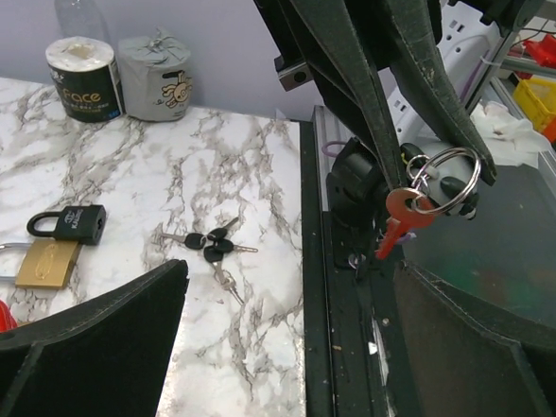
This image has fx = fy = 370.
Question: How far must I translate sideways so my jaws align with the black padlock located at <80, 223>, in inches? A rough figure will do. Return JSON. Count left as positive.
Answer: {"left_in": 11}

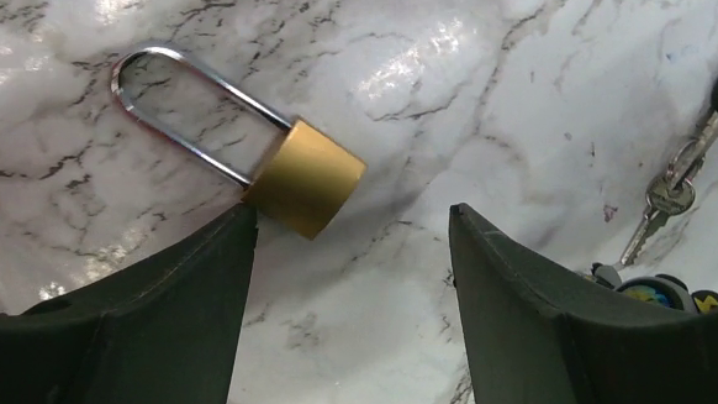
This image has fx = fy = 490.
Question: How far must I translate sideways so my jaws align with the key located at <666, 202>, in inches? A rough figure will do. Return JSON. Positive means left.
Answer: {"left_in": -5}

